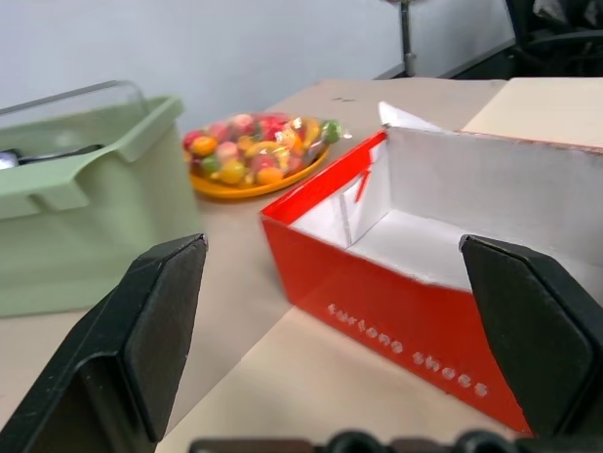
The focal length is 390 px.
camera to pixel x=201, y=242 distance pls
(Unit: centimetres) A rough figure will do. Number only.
10
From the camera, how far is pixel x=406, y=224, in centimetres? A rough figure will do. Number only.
34
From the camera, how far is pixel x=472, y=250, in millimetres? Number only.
100
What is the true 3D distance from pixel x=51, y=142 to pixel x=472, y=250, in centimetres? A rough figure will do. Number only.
39
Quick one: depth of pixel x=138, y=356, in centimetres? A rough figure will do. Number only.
6
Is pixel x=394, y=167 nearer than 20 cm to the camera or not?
no
